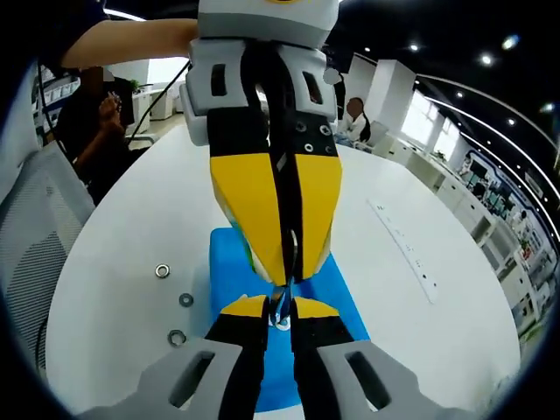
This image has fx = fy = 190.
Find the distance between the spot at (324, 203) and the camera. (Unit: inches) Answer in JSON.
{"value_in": 2.7}

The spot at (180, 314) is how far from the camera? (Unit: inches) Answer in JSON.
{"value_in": 5.8}

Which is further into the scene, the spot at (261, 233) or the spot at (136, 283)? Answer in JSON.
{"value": "spot at (136, 283)"}

